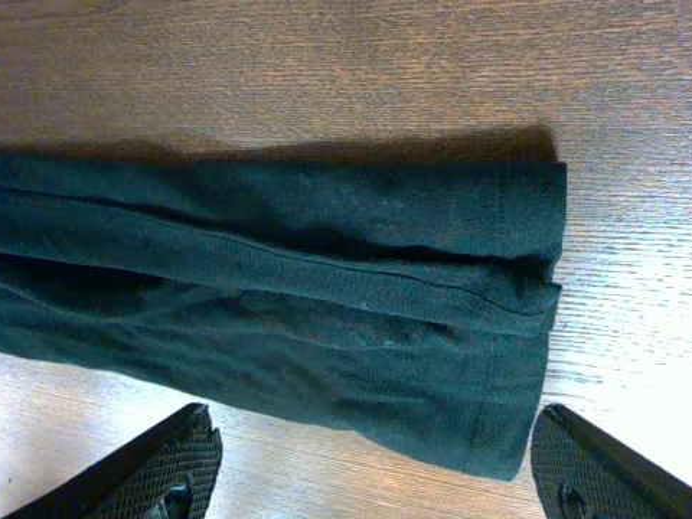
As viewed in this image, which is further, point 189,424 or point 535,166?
point 535,166

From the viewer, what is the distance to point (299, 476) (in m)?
0.294

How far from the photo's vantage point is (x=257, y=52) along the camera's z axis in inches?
7.02

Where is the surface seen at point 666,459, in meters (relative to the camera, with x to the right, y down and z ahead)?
(0.142, 0.089, 0.198)

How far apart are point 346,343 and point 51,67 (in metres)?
0.180

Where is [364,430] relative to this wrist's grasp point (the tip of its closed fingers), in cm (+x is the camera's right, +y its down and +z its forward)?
(0.4, 4.9, 13.5)

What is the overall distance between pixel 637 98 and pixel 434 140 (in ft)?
0.218

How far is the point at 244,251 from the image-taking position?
19.3 centimetres

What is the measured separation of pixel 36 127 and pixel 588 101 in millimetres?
246

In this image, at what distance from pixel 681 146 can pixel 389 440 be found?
173mm

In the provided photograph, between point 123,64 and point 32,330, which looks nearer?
point 123,64

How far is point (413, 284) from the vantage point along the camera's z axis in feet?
0.565

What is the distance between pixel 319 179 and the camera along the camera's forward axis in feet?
0.589

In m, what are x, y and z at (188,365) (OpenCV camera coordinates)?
(-0.089, 0.060, 0.270)

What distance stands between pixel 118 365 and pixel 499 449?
221 mm

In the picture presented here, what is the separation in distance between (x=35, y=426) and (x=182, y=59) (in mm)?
337

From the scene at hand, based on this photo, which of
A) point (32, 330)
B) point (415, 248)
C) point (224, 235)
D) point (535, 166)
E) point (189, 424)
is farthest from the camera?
point (32, 330)

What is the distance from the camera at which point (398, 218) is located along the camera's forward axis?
16.8cm

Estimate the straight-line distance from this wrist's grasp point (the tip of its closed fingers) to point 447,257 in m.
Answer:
0.088

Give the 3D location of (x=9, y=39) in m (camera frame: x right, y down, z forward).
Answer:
(-0.150, -0.098, 0.216)

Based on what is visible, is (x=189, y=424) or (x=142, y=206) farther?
(x=142, y=206)

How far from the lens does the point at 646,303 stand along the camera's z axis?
0.170 metres

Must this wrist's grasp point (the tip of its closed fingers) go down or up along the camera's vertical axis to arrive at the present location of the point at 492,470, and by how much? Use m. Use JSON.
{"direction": "down", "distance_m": 0.064}

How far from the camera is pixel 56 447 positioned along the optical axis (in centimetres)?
38.6

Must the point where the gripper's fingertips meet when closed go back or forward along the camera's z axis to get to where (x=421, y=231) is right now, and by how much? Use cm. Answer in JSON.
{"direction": "forward", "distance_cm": 7.2}

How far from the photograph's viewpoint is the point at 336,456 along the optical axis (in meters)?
0.272

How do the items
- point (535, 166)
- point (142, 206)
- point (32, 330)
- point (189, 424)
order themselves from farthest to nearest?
point (32, 330) → point (142, 206) → point (535, 166) → point (189, 424)
